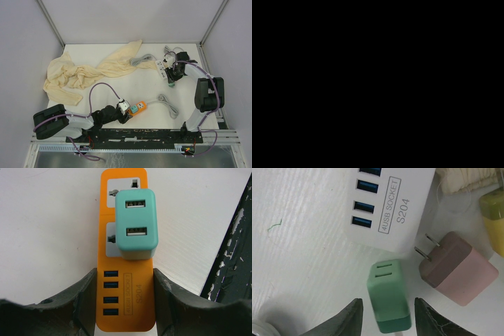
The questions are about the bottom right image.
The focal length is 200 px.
- Gripper pointing at the green plug at (387, 289) with under 3 centimeters of offset from its axis? Return a boolean.
- true
- How far does the TCP still need to travel forward to reach the level of the white socket strip at (389, 207), in centimeters?
- Roughly 3.1 centimeters ahead of the tips.
